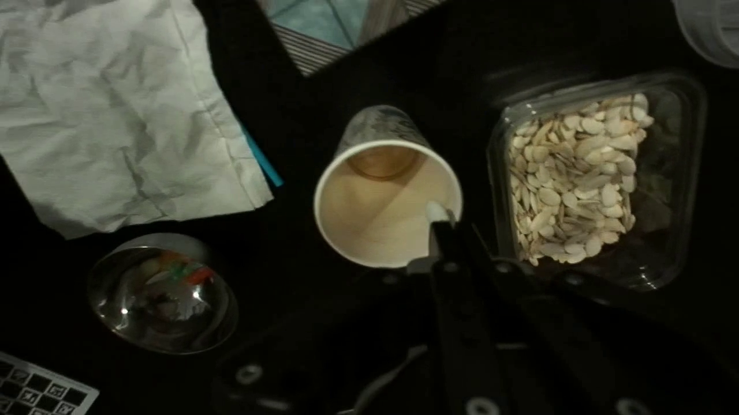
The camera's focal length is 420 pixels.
> Camera-to-point at 609,114 range?
0.310 meters
> Is the point at 333,212 more in the foreground than the point at 212,327? Return a boolean.
True
> What's the depth of the point at 94,140 in this frame?
0.340 meters
> Estimate the distance from the camera to the point at 478,223.
0.393 meters
> how far away is the point at 581,241 from the camera in this shot
0.365 meters
> What's the depth of the point at 516,221 in this frame?
0.348 meters
